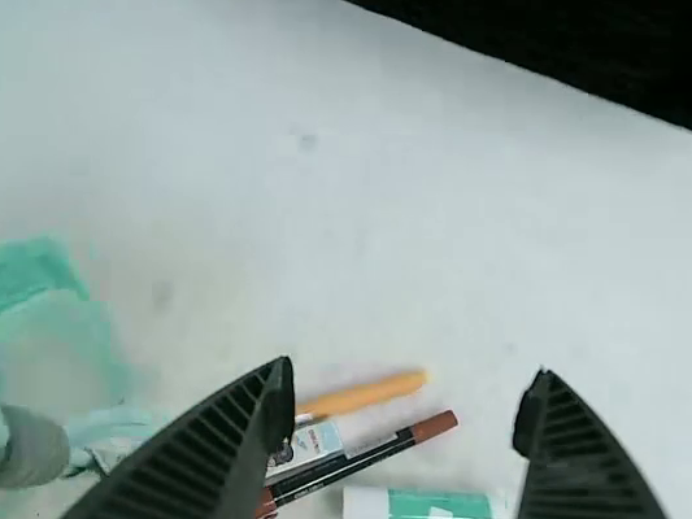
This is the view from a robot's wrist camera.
lens-to-pen at (x=357, y=452) distance: 29.0 cm
more remote of the point at (x=225, y=161) and the white-and-green glue stick at (x=422, y=507): the point at (x=225, y=161)
the point at (x=238, y=450) observed depth: 10.1 cm
depth at the orange pencil at (x=364, y=393): 30.4 cm
range to the point at (x=395, y=437): 29.6 cm
range to the point at (x=356, y=257): 34.4 cm
